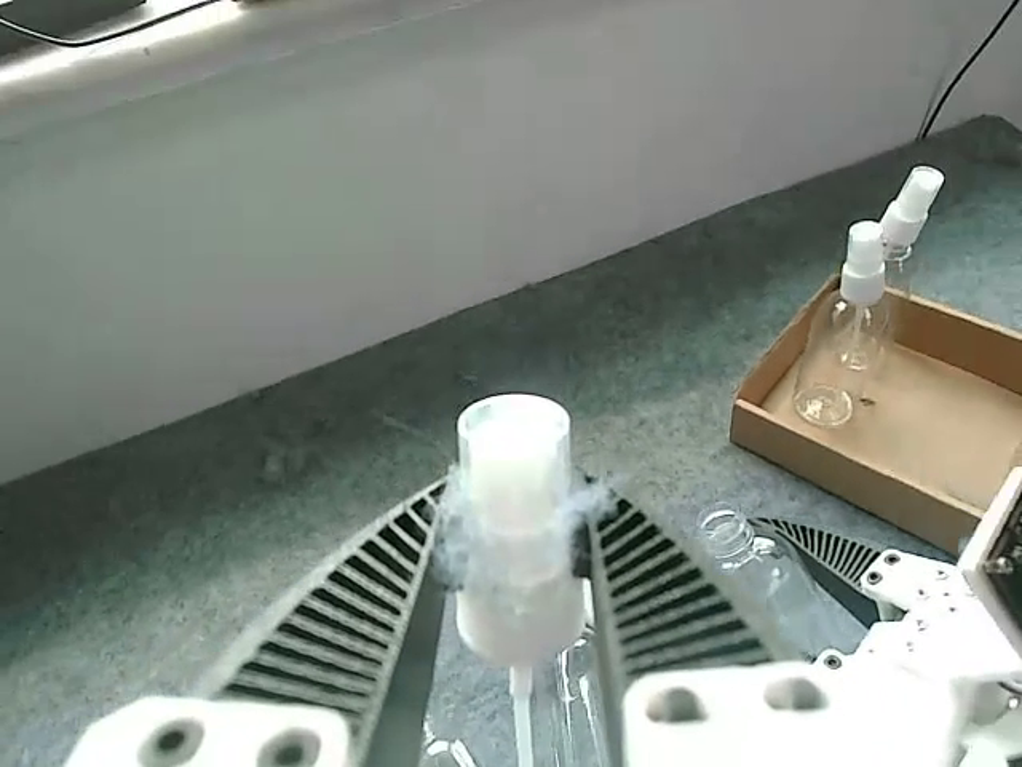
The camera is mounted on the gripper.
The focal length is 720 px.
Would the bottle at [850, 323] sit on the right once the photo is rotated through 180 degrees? no
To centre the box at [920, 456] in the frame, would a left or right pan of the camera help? right
